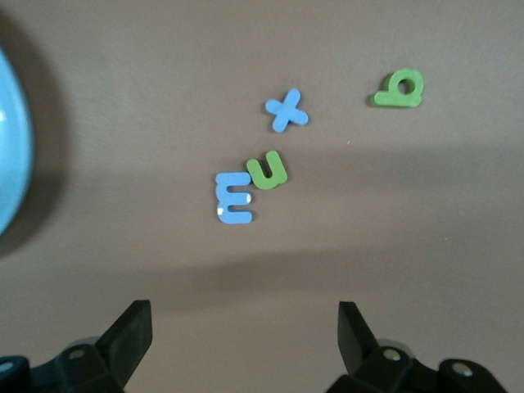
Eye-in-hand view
What's the vertical misalignment between the gripper heading and the blue plate at pixel column 15, row 122, seen in the wrist cam (centimeters)? Round it. Answer in a sentence.
Shift 11 cm up to line up.
How far to go forward till I'm level with the blue plate at pixel column 15, row 122 (centimeters)? Round it. Tell me briefly.
The blue plate at pixel column 15, row 122: 3 cm.
The gripper must shift which way to line up with the blue plate at pixel column 15, row 122, left or right? Tell me briefly.
My answer: left.
